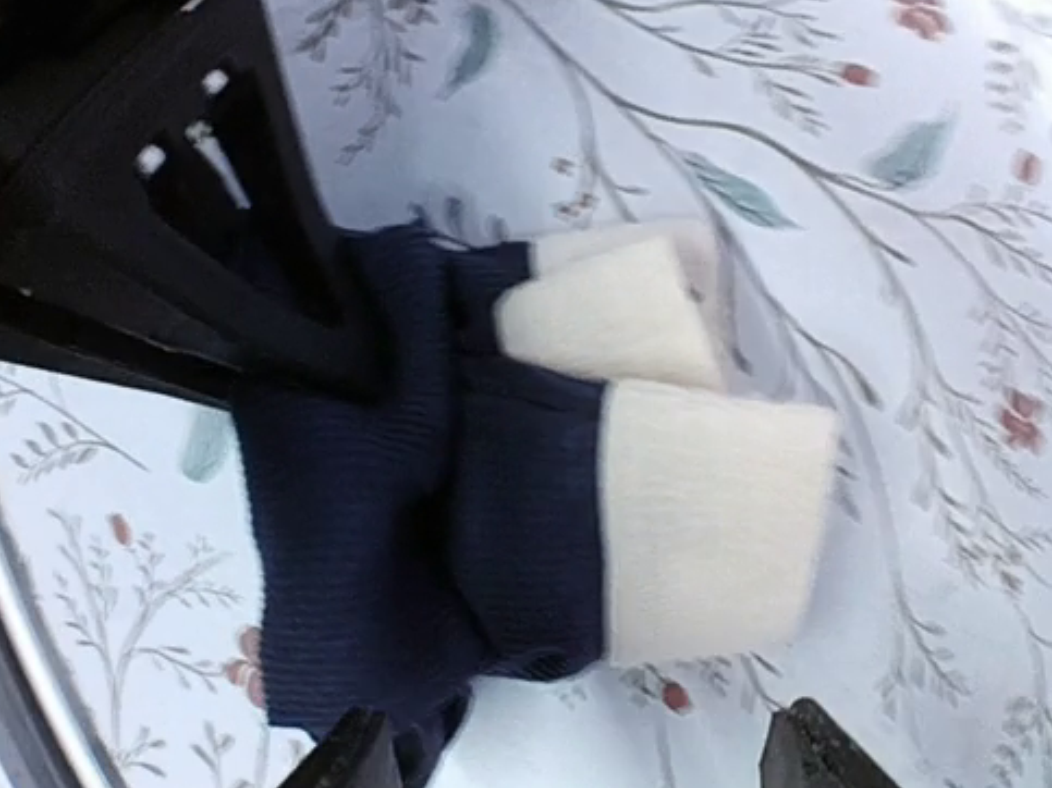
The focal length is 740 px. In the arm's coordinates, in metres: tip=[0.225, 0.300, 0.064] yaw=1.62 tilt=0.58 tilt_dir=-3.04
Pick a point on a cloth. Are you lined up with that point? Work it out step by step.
Cloth: at (495, 519)
Where the gripper would land: (584, 677)
Error right in the image: about -0.015 m
Error up in the image: about 0.030 m
Image right, in the arm's axes = (cos(yaw), sin(yaw)) = (cos(1.62), sin(1.62)) = (-0.049, 0.999)
Image up, in the arm's axes = (-sin(yaw), cos(yaw)) = (-0.999, -0.049)
Move = error right * image right + error up * image up = -0.015 * (-0.049, 0.999) + 0.030 * (-0.999, -0.049) = (-0.029, -0.016) m
Goal = tip + move = (0.225, 0.300) + (-0.029, -0.016) = (0.196, 0.284) m
Distance to move = sqrt((-0.029)^2 + (-0.016)^2) = 0.033 m
Lined up (within 0.02 m)? 0.033 >= 0.02, so no
